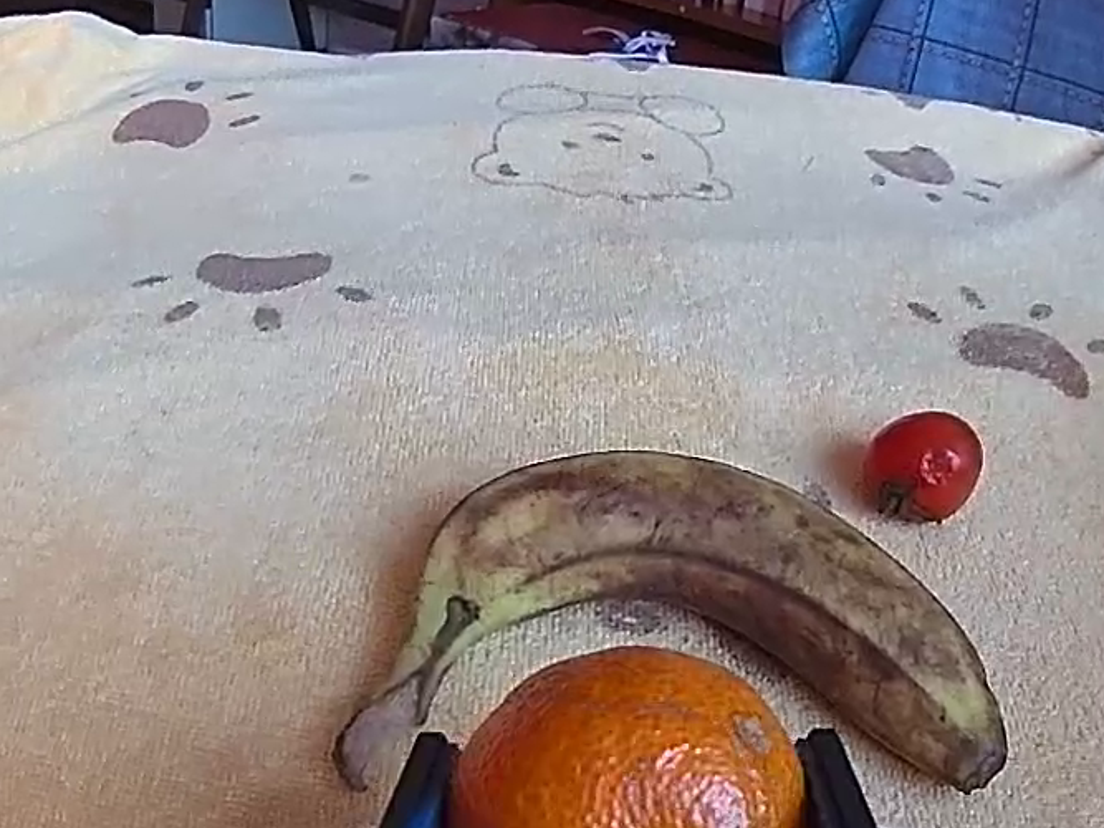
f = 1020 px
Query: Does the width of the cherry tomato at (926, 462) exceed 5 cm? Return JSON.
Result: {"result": false}
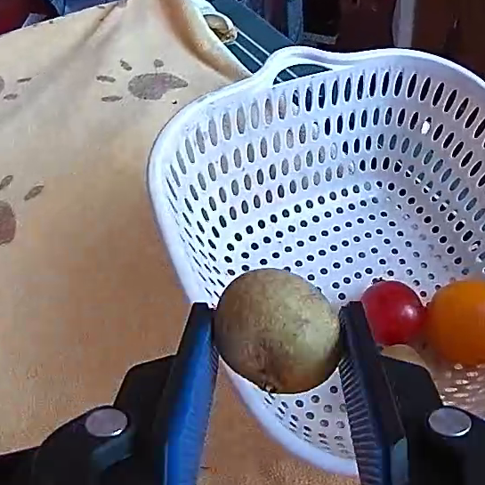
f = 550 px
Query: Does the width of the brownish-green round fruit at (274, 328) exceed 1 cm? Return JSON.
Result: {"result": true}
